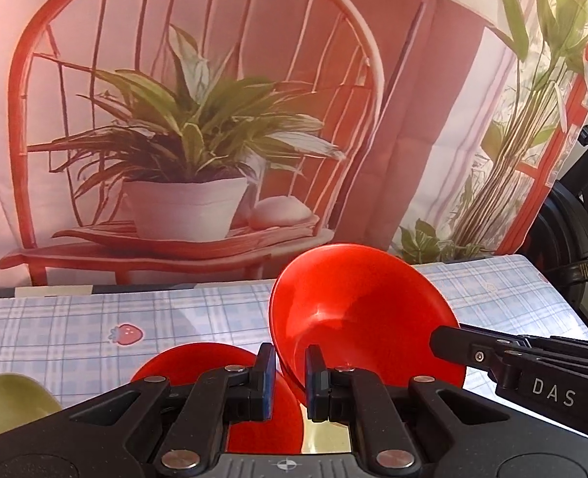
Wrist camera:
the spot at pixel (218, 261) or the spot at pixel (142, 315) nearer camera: The spot at pixel (142, 315)
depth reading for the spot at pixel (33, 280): 40.1 cm
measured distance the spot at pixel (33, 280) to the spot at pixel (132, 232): 17.0 cm
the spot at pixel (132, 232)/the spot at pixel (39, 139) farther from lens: The spot at pixel (132, 232)
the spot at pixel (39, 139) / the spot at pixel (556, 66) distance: 73.1 cm
